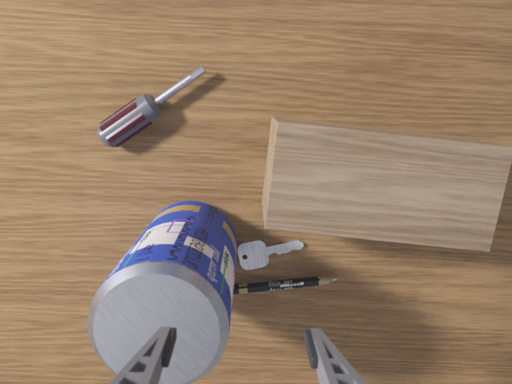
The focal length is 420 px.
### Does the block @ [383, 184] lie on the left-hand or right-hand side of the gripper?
The block @ [383, 184] is positioned to the gripper's right.

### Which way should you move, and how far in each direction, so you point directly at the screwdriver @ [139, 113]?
For a straight-on approach to the screwdriver @ [139, 113], shift the end effector 66 millimetres left and 75 millimetres up.

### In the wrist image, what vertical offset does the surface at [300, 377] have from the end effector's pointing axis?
In the wrist camera image, the vertical offset of the surface at [300, 377] from the gripper's pointing line is 135 millimetres down.

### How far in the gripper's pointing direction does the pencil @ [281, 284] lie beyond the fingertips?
To be level with the pencil @ [281, 284], the gripper must still advance 147 millimetres.

